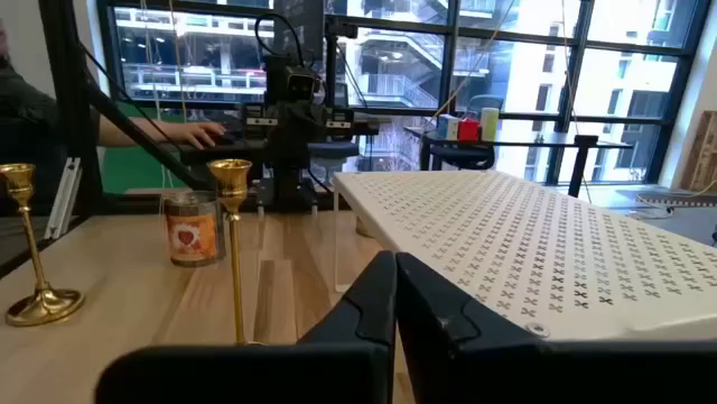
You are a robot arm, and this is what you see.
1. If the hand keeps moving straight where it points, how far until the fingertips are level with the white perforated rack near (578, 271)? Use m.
About 0.092 m.
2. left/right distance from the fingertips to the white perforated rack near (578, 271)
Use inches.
Right: 4.6 in.
